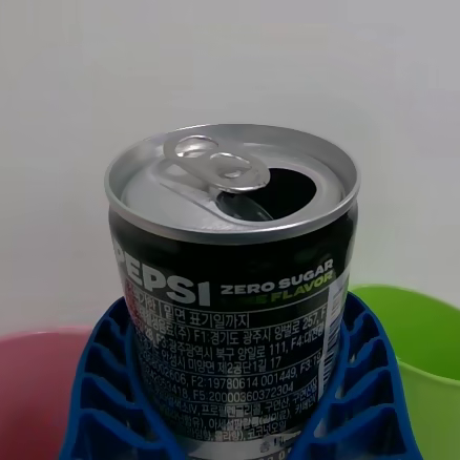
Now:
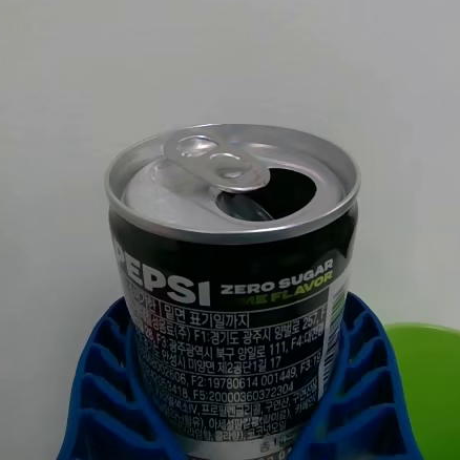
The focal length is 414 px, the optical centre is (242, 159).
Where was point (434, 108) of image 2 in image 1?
[424, 137]
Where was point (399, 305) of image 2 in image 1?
[390, 275]
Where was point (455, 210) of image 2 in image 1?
[436, 213]
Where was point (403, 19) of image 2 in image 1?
[407, 76]
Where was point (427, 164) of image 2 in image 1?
[417, 174]
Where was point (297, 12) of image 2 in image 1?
[342, 64]
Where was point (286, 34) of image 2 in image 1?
[334, 75]
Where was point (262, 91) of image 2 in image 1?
[316, 107]
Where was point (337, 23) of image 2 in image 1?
[365, 73]
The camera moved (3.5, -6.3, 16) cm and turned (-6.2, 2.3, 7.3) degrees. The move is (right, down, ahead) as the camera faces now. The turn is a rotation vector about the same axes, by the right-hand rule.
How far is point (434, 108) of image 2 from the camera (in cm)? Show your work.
In image 1: (424, 137)
Lens distortion: small
Corrected for the turn = (424, 137) rotated by (6.2, -2.3, -7.3) degrees = (400, 70)
Disparity in y = 70 - 108 = -38 px
Pixels from centre = 70 - 159 = -89 px
Depth = (focal length * move down - pixels from centre * move ahead) / disparity = (414 * (-6.3) - (-89) * 16) / (-38) = (-2608.2 - (-1424)) / (-38) = -1184.2 / (-38) = 31.2 cm
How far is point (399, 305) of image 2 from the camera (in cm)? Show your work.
In image 1: (390, 275)
Lens distortion: small
Corrected for the turn = (390, 275) rotated by (6.2, -2.3, -7.3) degrees = (379, 209)
Disparity in y = 209 - 305 = -96 px
Pixels from centre = 209 - 159 = 50 px
Depth = (focal length * move down - pixels from centre * move ahead) / disparity = (414 * (-6.3) - 50 * 16) / (-96) = (-2608.2 - 800) / (-96) = -3408.2 / (-96) = 35.5 cm
